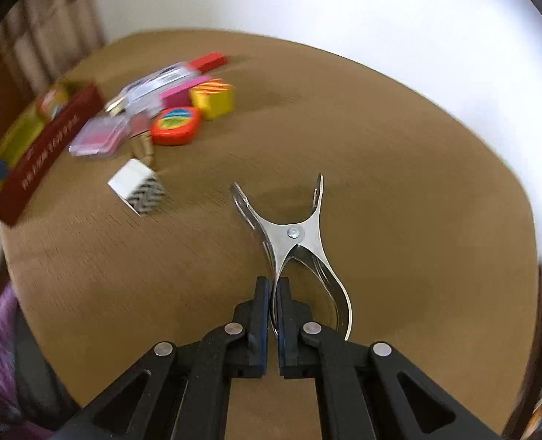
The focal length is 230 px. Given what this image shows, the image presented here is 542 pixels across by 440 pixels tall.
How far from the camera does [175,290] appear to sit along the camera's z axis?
0.454 ft

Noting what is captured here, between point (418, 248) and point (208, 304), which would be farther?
point (418, 248)

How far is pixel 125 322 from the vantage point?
124 millimetres

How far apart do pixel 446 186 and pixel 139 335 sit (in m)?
0.314

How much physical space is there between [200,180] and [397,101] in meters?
0.298

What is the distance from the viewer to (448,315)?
0.132m

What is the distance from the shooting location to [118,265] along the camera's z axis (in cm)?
14.3

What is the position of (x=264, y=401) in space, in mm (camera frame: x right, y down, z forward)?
(-4, 111, 107)

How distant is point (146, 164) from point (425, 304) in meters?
0.266

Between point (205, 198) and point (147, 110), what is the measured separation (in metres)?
0.135

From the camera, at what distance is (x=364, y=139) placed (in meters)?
0.216

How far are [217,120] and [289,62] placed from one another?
18.6 cm

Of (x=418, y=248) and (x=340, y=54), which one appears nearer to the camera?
(x=418, y=248)

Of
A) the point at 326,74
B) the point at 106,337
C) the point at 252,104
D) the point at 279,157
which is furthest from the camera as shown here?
the point at 326,74

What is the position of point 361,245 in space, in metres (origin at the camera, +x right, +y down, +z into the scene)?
(0.067, 0.019, 0.159)

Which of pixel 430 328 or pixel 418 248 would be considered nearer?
pixel 430 328

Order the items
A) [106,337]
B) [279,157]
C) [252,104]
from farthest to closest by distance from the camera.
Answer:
[252,104] → [279,157] → [106,337]

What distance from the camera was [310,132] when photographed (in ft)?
0.705

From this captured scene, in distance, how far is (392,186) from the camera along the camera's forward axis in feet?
0.618

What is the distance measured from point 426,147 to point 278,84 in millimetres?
204

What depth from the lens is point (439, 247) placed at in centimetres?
16.1

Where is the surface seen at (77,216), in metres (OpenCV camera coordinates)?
(-0.185, -0.005, 0.161)

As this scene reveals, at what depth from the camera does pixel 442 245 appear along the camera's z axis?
6.39 inches
